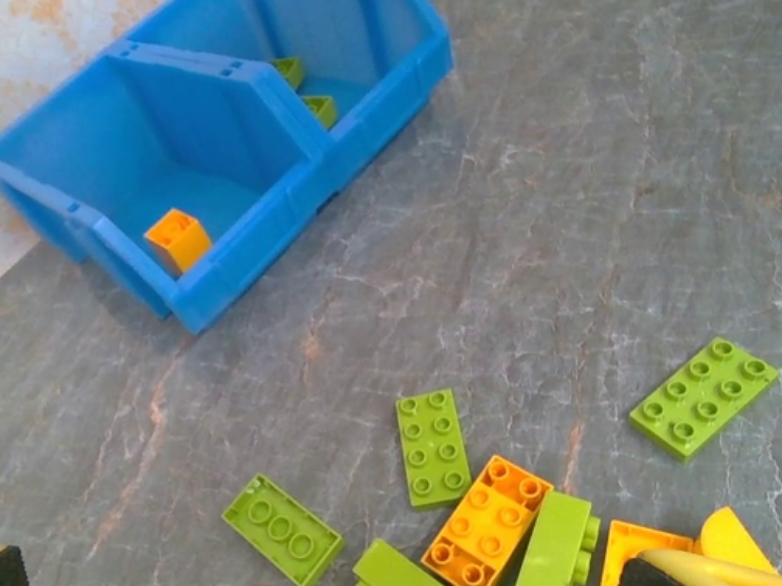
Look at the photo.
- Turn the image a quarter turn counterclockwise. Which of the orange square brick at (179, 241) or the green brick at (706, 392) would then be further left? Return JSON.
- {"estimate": "the orange square brick"}
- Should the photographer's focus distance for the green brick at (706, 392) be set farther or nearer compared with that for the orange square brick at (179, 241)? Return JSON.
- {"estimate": "nearer"}
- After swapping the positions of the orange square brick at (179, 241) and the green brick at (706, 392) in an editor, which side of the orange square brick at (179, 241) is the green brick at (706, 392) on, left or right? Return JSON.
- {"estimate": "left"}
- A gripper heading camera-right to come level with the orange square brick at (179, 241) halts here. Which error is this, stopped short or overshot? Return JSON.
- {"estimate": "overshot"}
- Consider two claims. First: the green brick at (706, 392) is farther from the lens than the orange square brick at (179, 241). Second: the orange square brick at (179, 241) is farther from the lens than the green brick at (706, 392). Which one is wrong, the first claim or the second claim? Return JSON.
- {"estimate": "the first claim"}
